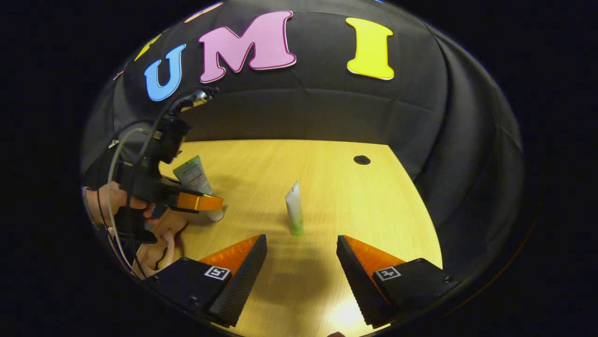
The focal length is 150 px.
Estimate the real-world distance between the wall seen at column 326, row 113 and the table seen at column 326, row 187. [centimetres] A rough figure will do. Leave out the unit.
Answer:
28
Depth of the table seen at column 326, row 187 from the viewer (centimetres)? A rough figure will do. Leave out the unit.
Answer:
33
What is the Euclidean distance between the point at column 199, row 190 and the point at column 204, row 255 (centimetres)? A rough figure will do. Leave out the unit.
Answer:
14
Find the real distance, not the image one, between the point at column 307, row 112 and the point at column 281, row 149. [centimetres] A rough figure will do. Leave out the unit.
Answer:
17
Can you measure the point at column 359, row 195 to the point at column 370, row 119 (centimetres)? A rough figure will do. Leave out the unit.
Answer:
31
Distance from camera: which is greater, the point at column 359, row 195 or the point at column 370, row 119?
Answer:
point at column 370, row 119
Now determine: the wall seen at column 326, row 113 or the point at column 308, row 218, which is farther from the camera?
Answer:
wall seen at column 326, row 113
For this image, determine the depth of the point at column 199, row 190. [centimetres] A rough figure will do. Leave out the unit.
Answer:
23
